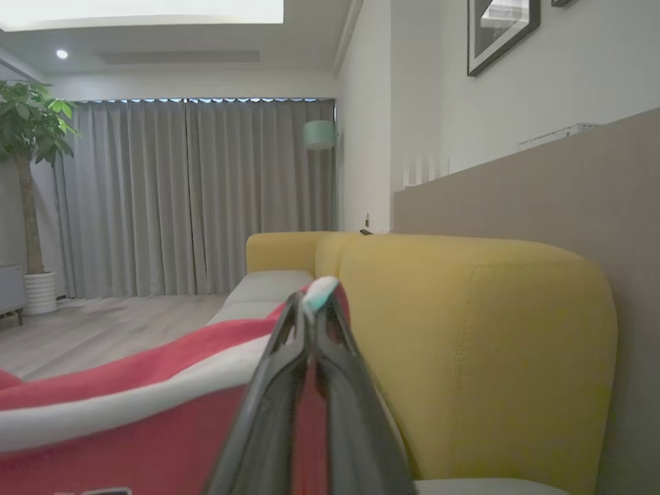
1. Give me the depth of the point at (214,32). (Unit: cm) Tell me briefly.
It's 281 cm away.
2. Estimate depth: the point at (621,273). (Unit: cm) Tell me briefly.
That's 58 cm.
3. Identify whichever of the point at (555,289) and the point at (160,85) lies farther from the camera. Tell me briefly.
The point at (160,85) is the farther one.
4. Work out how far the point at (1,159) is from the camera's viewpoint. (Unit: cm) Tell me briefly.
257 cm, roughly.
5. Quick one: depth of the point at (75,25) in cm? Tell me briefly.
Its depth is about 247 cm.
6. Checking: how far is the point at (571,331) from my camera right now in cm? Tell me briefly.
Estimated at 54 cm.
